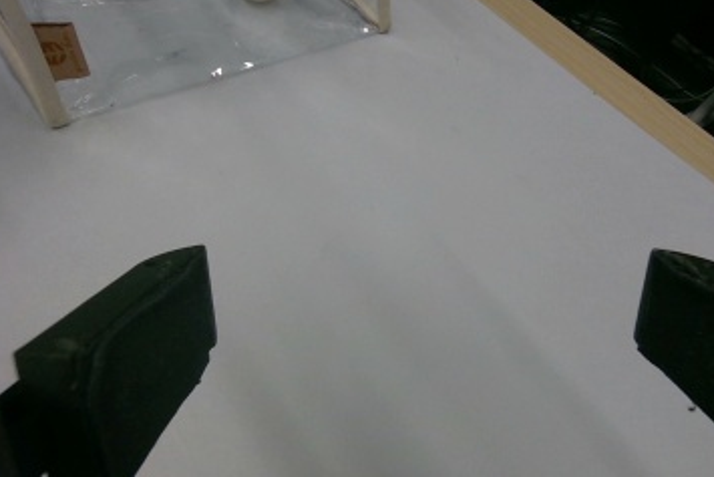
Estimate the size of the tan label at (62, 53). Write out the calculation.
Actual size ≈ 3.0 cm
Edges: (52, 22), (72, 79)
Size in the image = √((72 - 52)² + (79 - 22)²) = 60 px
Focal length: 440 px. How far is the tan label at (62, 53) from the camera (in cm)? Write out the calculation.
Distance = focal length × actual size / size in the image = 440 × 3.0 / 60 = 22.0 cm
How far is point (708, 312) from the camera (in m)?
0.072
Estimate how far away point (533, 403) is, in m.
0.210
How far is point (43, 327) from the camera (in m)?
0.191
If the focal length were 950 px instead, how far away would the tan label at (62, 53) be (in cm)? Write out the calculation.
Distance = focal length × actual size / size in the image = 950 × 3.0 / 60 = 47.5 cm
